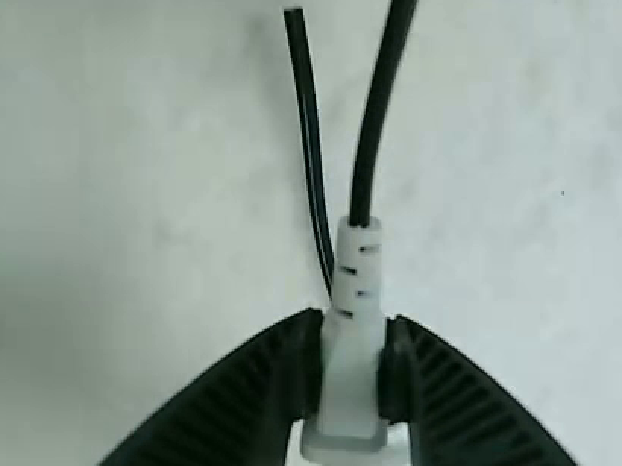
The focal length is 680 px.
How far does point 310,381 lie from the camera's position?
0.126 metres

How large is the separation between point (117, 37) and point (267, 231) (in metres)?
0.067

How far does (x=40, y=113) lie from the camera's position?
204mm

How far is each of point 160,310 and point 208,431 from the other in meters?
0.123

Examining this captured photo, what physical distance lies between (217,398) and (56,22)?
0.132m

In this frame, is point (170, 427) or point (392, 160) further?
point (392, 160)

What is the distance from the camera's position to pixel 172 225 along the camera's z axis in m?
0.211

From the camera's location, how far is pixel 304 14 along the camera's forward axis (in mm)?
182

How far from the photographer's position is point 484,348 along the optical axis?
21.5 centimetres

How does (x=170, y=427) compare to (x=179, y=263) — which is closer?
(x=170, y=427)

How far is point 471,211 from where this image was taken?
203mm

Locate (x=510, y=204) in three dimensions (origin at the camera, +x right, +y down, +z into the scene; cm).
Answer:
(6.0, -0.9, 20.1)

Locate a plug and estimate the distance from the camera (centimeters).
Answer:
[342, 421], 13.0 centimeters

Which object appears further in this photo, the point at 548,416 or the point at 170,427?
the point at 548,416

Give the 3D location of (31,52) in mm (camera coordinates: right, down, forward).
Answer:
(-76, -49, 199)

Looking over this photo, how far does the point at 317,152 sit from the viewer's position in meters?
0.195

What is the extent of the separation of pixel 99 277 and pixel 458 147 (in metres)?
0.116

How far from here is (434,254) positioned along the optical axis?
0.680 ft
